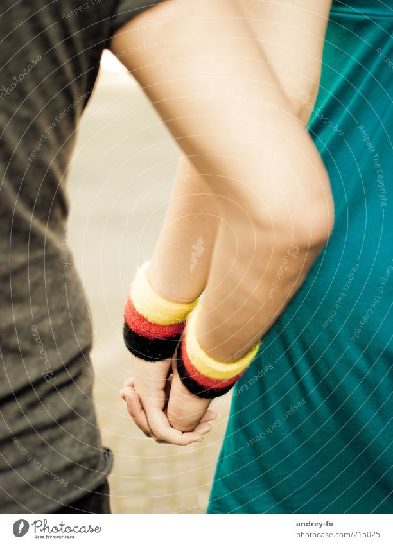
What is the depth separation between the spot at 11,456 and the spot at 379,95, the farther of the two (millimeters)? Tell me briefly. Around 127 millimeters, I think.
I'd like the distance from the camera to the german flag wristband at 152,320. Answer in millimeters. Answer in a sentence. Its depth is about 829 millimeters.
What is the distance between the camera and the spot at 360,260 (millimeters)? Answer in a sentence. It's about 823 millimeters away.
